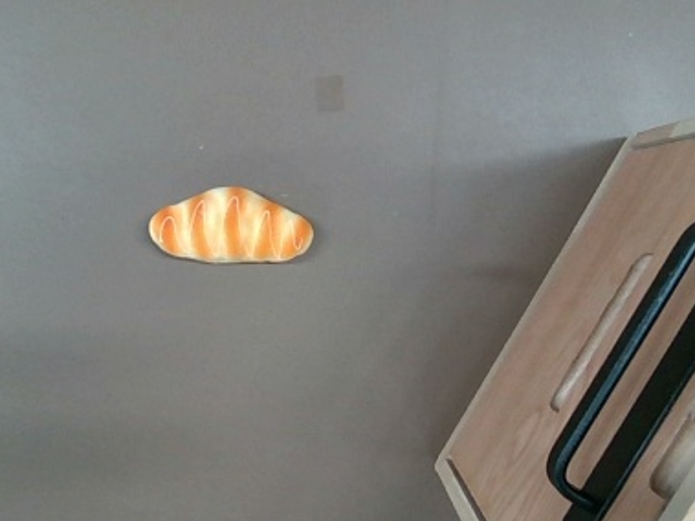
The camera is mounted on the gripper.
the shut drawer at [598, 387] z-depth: 40 cm.
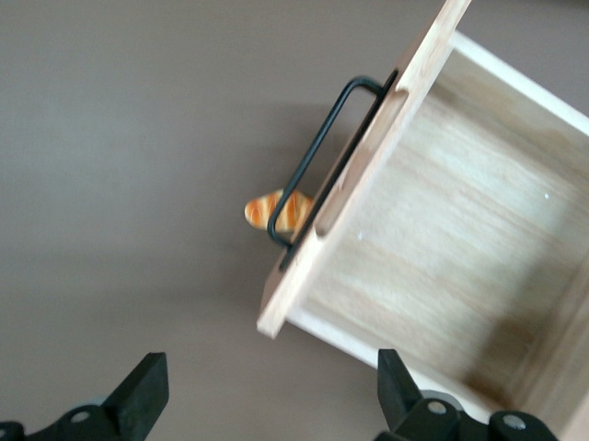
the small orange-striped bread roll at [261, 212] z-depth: 54 cm.
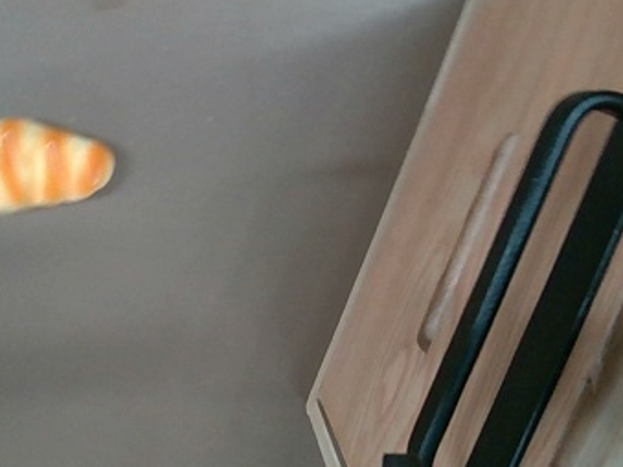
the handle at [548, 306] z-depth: 29 cm.
